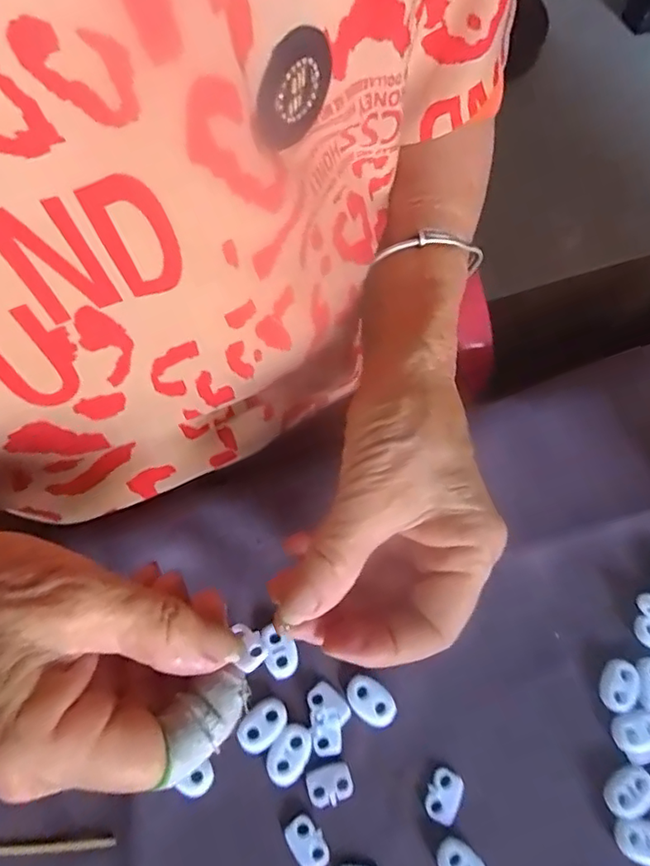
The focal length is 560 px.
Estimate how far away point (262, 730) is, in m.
0.24
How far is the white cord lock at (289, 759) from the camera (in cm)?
23.7
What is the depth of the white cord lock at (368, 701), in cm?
24.7
